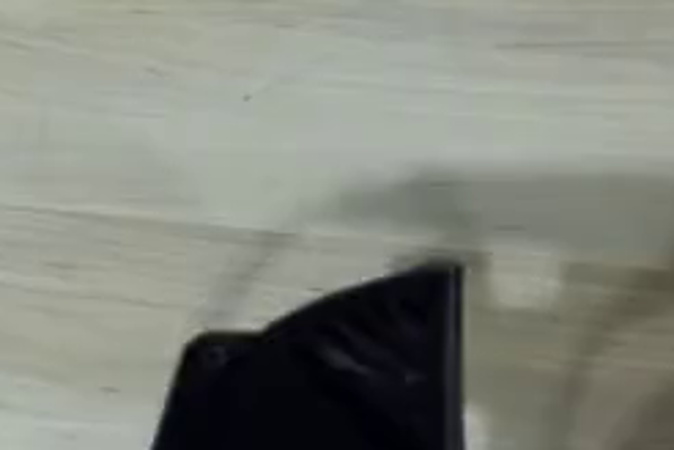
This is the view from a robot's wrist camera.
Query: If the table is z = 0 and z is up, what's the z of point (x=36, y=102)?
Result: 0.0 centimeters
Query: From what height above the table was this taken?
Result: 43.3 centimeters
